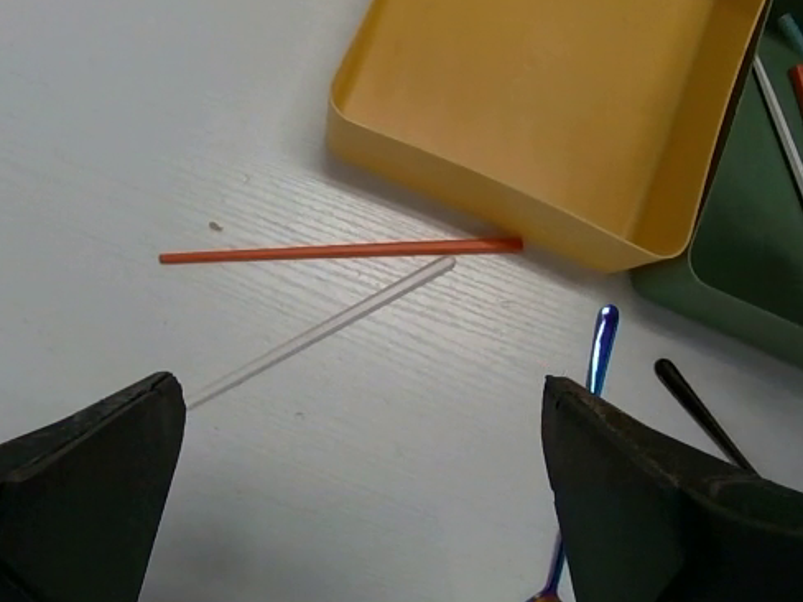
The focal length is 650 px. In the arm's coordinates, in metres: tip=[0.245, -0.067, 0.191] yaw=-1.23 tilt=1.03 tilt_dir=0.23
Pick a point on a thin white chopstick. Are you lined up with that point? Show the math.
Thin white chopstick: pixel (440, 265)
Where the gripper would land if lowered vertically: (307, 397)
Offset right in the image ≈ 0.067 m
Offset up in the image ≈ 0.069 m
Image right, in the arm's axes = (cos(yaw), sin(yaw)) = (cos(-1.23), sin(-1.23)) = (0.334, -0.942)
Image up, in the arm's axes = (-sin(yaw), cos(yaw)) = (0.942, 0.334)
Move = offset right * image right + offset up * image up = 0.067 * (0.334, -0.942) + 0.069 * (0.942, 0.334) = (0.087, -0.040) m
New position = tip + move = (0.245, -0.067) + (0.087, -0.040) = (0.332, -0.107) m
Distance to move = sqrt(0.087^2 + (-0.040)^2) = 0.096 m
Lined up (within 0.02 m)? 0.096 >= 0.02, so no
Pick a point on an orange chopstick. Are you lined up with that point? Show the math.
Orange chopstick: pixel (499, 244)
Where the gripper would land if lowered vertically: (307, 397)
Offset right in the image ≈ 0.100 m
Offset up in the image ≈ 0.081 m
Image right, in the arm's axes = (cos(yaw), sin(yaw)) = (cos(-1.23), sin(-1.23)) = (0.334, -0.942)
Image up, in the arm's axes = (-sin(yaw), cos(yaw)) = (0.942, 0.334)
Move = offset right * image right + offset up * image up = 0.100 * (0.334, -0.942) + 0.081 * (0.942, 0.334) = (0.110, -0.067) m
New position = tip + move = (0.245, -0.067) + (0.110, -0.067) = (0.355, -0.134) m
Distance to move = sqrt(0.110^2 + (-0.067)^2) = 0.129 m
Lined up (within 0.02 m)? 0.129 >= 0.02, so no
